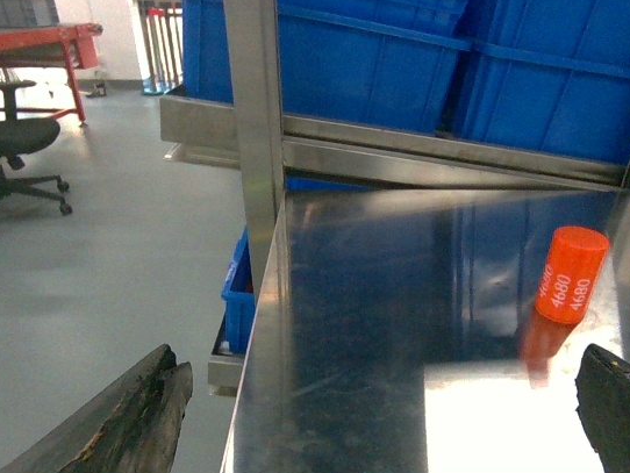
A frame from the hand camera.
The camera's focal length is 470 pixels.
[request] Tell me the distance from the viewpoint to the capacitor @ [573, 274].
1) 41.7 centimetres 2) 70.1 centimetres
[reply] 1
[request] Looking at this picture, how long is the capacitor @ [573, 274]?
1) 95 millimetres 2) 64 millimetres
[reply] 1
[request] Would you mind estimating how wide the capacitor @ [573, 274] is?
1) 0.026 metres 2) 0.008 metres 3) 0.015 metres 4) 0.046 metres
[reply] 4
